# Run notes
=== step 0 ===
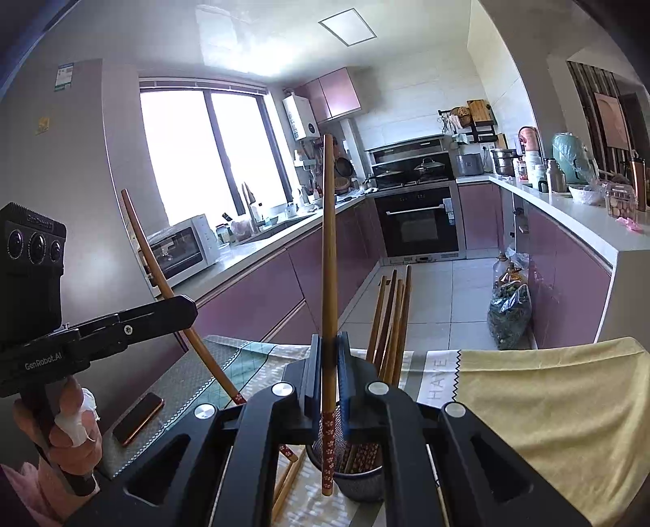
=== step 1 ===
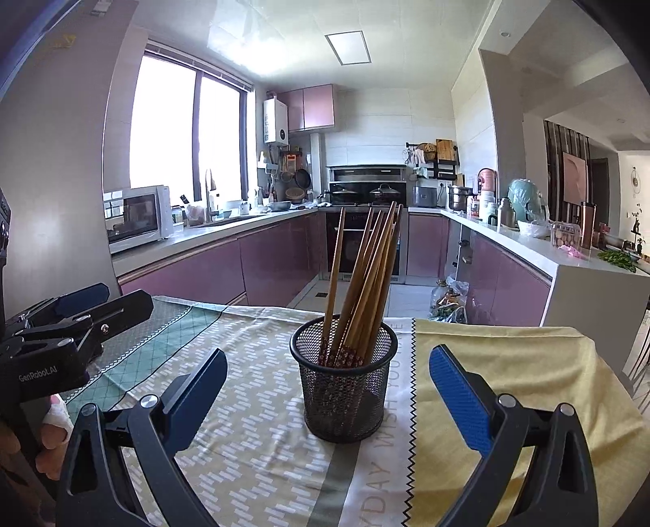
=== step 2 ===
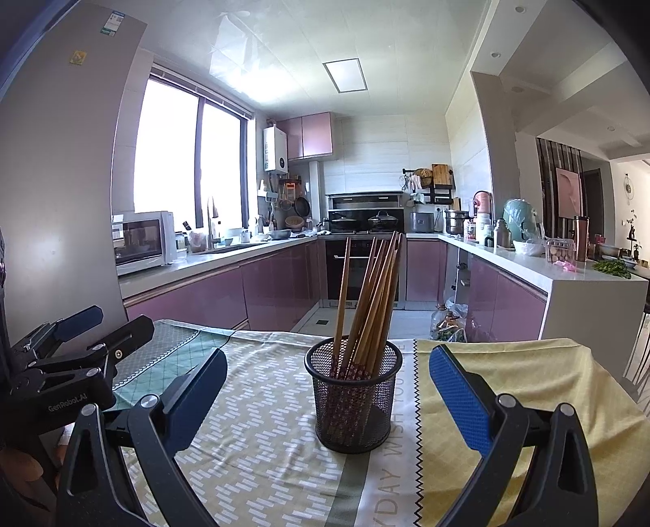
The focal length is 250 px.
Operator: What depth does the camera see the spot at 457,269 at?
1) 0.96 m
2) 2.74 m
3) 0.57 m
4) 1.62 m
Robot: 4
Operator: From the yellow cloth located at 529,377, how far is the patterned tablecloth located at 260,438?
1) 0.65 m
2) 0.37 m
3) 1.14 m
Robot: 2
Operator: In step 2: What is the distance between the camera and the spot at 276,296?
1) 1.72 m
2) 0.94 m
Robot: 1
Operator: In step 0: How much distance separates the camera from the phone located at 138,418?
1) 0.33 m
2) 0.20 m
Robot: 1
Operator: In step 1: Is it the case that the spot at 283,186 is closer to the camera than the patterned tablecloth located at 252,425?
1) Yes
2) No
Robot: 2
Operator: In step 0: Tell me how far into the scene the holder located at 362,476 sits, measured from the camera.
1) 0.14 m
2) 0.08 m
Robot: 1
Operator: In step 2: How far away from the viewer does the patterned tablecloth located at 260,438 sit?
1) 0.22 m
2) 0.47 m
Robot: 1
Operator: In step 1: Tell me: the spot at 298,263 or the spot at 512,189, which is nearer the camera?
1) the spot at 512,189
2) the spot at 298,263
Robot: 1
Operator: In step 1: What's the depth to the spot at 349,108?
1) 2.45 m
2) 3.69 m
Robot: 1
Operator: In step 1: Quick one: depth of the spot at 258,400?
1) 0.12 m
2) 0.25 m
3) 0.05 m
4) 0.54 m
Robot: 2
